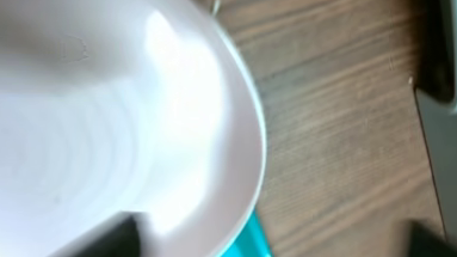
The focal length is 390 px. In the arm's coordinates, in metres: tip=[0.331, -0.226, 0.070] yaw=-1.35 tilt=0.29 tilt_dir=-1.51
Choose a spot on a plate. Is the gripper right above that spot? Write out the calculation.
Plate: pixel (76, 108)
Where the gripper would land: (223, 96)
Offset right in the picture ≈ -0.054 m
Offset up in the picture ≈ 0.003 m
Picture right, in the arm's axes = (cos(yaw), sin(yaw)) = (cos(-1.35), sin(-1.35)) = (0.219, -0.976)
Picture up, in the arm's axes = (-sin(yaw), cos(yaw)) = (0.976, 0.219)
Move = offset right · picture right + offset up · picture up = -0.054 · (0.219, -0.976) + 0.003 · (0.976, 0.219) = (-0.009, 0.053) m
New position = tip + move = (0.331, -0.226) + (-0.009, 0.053) = (0.322, -0.173) m
Length of the move = √((-0.009)² + 0.053²) = 0.054 m
Lined up (within 0.02 m)? 0.054 ≥ 0.02, so no
